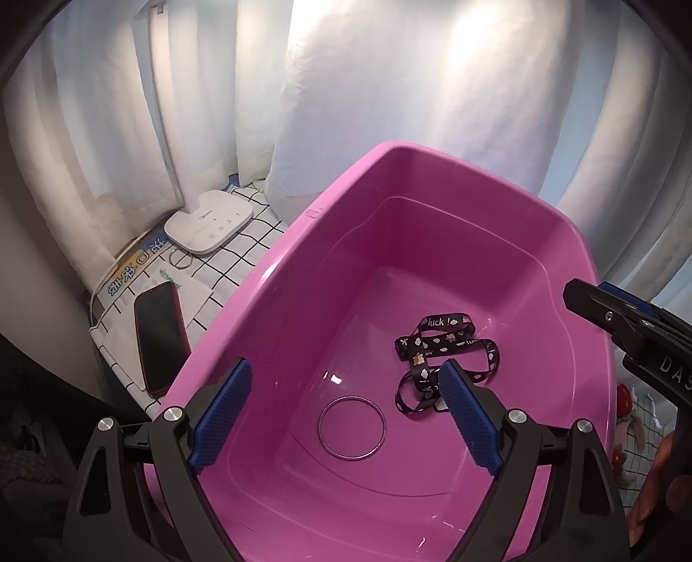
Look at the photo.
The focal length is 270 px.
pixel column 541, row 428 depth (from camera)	2 inches.
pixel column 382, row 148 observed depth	9 inches.
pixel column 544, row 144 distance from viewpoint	7 inches.
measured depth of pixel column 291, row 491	7 inches.
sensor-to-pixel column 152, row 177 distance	12 inches.
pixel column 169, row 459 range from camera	2 inches.
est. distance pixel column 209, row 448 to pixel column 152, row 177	17 inches.
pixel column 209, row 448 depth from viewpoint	3 inches.
